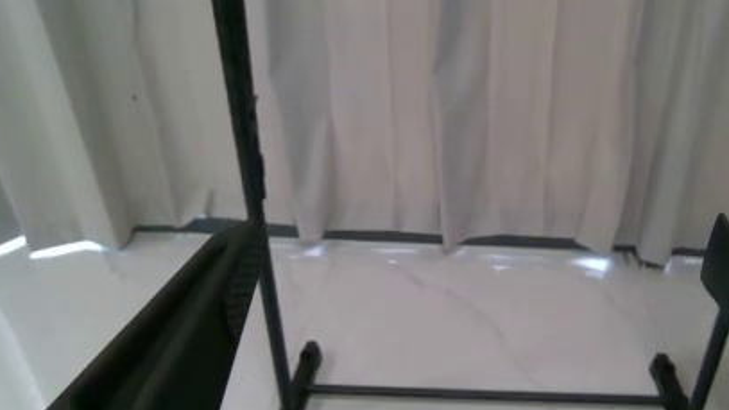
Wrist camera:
Query: Does the point at <187, 221> sit beyond the 3 m mark from the camera?
Result: No.
Query: Between the point at <446, 165> and the point at <128, 160>, how far is it? Tell me briefly.
Result: 0.88 m
Query: What's the range from the camera to the point at <13, 8>? Tell me briefly.
Result: Close to 1.45 m.
Query: How far does the camera sit from the point at <101, 34>? Tell me briefly.
Result: I'd estimate 1.54 m.
Query: How far from the camera would you say the point at <418, 206> is? Tell me briefly.
Result: It's roughly 1.63 m from the lens.
Query: Nearer to camera: the point at <418, 355>, or the point at <446, 165>? Tell me briefly.
Result: The point at <418, 355> is the nearer one.
Query: Is distance camera to the point at <128, 160> smaller than 0.7 m?
Result: No.
